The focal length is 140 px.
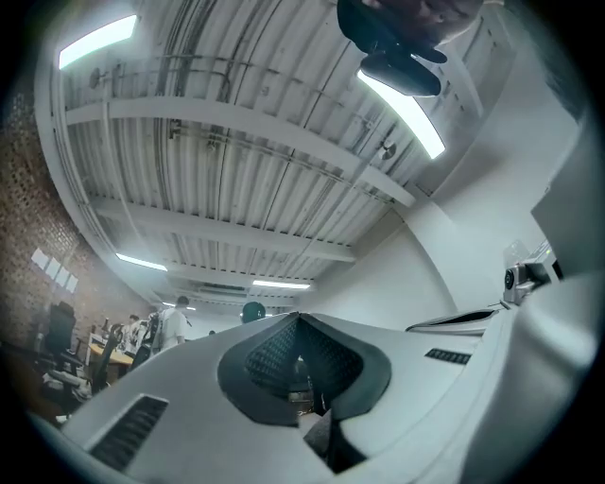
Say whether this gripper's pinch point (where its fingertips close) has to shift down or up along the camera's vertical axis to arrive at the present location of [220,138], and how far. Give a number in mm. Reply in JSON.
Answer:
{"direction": "up", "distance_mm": 1113}

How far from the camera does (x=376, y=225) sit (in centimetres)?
258.2

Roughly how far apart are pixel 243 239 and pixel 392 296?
2554 millimetres

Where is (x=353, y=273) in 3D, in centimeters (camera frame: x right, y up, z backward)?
(113.4, -72.8, -293.9)

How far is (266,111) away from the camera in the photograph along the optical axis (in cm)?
108.0

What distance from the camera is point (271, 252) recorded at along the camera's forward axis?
9.343ft

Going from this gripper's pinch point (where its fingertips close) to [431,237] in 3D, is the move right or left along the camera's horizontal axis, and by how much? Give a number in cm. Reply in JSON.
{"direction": "right", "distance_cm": 173.8}

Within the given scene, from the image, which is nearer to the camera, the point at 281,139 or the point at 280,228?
the point at 281,139

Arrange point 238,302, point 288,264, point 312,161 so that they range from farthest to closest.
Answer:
1. point 238,302
2. point 288,264
3. point 312,161

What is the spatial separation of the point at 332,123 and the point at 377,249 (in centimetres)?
220.4

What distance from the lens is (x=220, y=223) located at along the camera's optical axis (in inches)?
78.46

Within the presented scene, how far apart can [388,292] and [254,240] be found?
236.1 cm

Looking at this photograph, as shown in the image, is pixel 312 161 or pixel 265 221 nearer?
pixel 312 161

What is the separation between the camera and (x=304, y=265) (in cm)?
339.2

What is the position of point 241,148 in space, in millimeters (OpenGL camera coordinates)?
(-635, 985, -1322)

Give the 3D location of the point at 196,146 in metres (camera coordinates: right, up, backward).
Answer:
(-1.138, 1.018, -1.187)

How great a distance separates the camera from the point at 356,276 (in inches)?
111.59

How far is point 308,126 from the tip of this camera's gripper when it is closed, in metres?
1.670

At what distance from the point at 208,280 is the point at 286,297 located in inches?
106.80

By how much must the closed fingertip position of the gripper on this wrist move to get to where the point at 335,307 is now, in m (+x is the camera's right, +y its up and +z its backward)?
(0.813, -1.559, -3.050)

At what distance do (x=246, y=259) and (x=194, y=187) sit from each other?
1.783 metres

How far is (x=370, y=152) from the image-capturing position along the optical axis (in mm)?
1501

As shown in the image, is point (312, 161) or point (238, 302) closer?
point (312, 161)

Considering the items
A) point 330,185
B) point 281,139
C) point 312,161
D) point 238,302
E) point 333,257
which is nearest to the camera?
point 281,139

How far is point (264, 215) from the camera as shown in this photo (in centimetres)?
208.0

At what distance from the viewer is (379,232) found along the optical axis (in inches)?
98.20

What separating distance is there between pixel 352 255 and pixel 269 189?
2117mm
